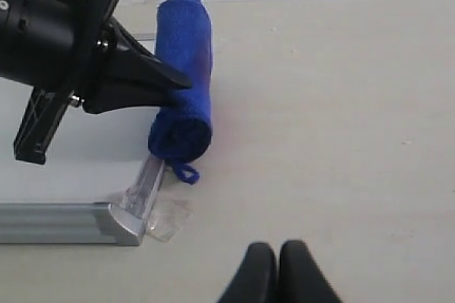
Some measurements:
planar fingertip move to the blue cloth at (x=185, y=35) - left 77mm, up 2mm
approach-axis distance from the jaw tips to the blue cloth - 343mm
